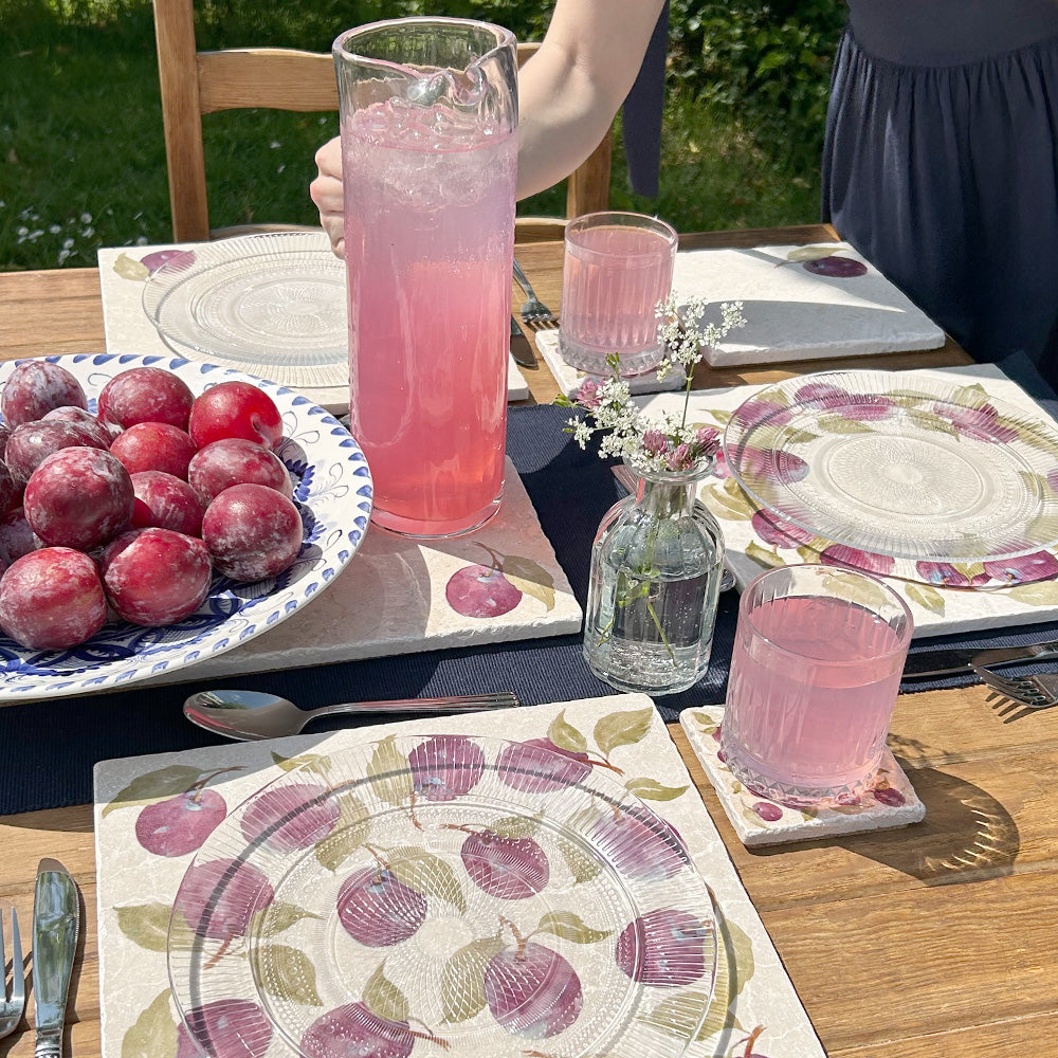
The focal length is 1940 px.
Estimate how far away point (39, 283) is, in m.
1.45
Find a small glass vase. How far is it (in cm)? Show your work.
Location: (654, 585)
Edges: (641, 691), (671, 471)
Size in pixels = √((671 − 641)² + (691 − 471)²) = 222 px
Physical size ≈ 11.9 cm
Depth = focal length × physical size / size in pixels = 1940 × 11.9 / 222 = 104.0 cm
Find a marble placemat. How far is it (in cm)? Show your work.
Location: (421, 598)
Edges: (148, 680), (554, 557)
Size in pixels = √((554 − 148)² + (680 − 557)²) = 424 px
Physical size ≈ 24.1 cm
Depth = focal length × physical size / size in pixels = 1940 × 24.1 / 424 = 110.3 cm
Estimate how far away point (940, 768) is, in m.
1.01
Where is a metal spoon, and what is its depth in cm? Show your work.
Location: (292, 718)
Edges: (187, 715), (521, 703)
Size in pixels = √((521 − 187)² + (715 − 703)²) = 334 px
Physical size ≈ 17.3 cm
Depth = focal length × physical size / size in pixels = 1940 × 17.3 / 334 = 100.5 cm
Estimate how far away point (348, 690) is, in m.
1.04
